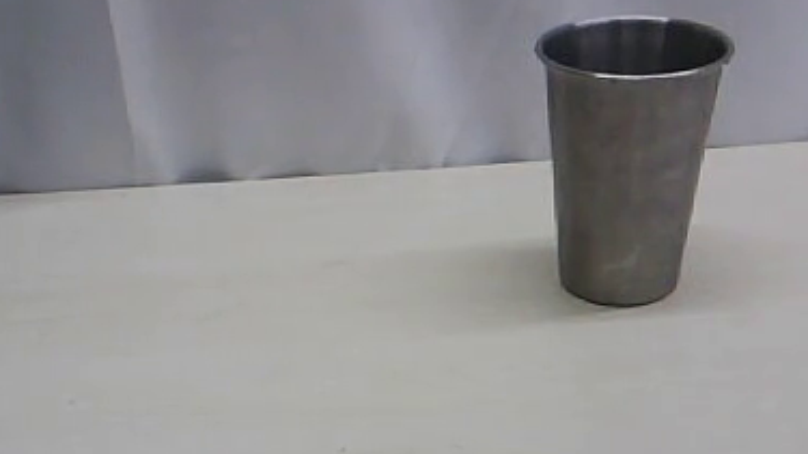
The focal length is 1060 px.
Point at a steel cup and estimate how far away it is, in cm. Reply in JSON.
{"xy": [630, 158], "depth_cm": 47.4}
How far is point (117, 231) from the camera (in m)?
0.628
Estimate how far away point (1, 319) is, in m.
0.546
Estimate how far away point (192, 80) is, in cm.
64.5
